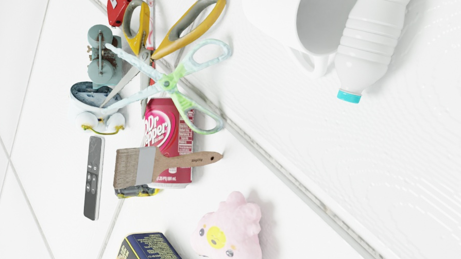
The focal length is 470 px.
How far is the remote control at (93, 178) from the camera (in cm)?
82.9
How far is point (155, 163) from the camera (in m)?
0.530
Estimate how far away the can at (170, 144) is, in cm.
60.8
